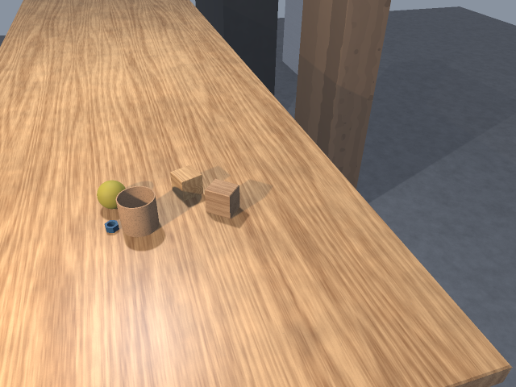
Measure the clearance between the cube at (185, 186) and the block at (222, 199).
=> 1 in
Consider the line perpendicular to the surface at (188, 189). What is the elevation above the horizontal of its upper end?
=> 0°
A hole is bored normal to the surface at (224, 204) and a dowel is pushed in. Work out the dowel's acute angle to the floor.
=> 0°
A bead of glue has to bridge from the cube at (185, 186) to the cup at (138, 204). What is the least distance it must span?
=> 2 in
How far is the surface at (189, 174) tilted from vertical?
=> 89°
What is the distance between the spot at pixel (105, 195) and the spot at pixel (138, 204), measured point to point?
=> 2 in
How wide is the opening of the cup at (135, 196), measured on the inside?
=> 2 in
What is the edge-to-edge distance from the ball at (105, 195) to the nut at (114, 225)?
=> 1 in
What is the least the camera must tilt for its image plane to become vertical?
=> 36°
